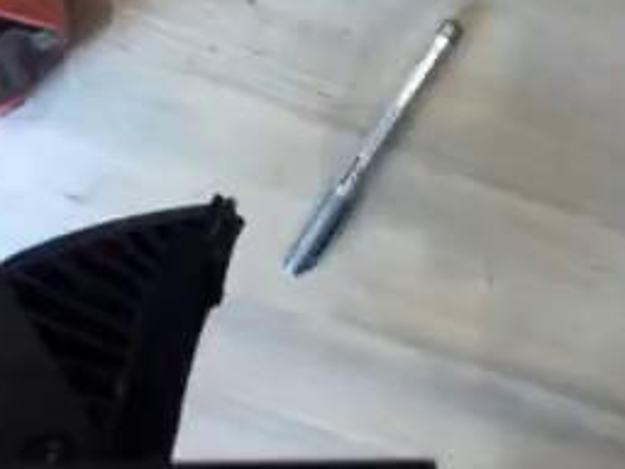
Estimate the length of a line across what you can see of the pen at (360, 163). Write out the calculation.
Physical span ≈ 14.4 cm
Opposite edges: (292, 271), (452, 19)
Apparent span = √((452 − 292)² + (271 − 19)²) = 299 px
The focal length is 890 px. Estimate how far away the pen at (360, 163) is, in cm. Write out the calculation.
Distance = focal length × physical span / apparent span = 890 × 14.4 / 299 = 42.9 cm
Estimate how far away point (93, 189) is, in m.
0.432
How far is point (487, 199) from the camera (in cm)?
43.5
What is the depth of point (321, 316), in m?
0.446
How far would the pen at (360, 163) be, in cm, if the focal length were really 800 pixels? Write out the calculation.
Distance = focal length × physical span / apparent span = 800 × 14.4 / 299 = 38.5 cm
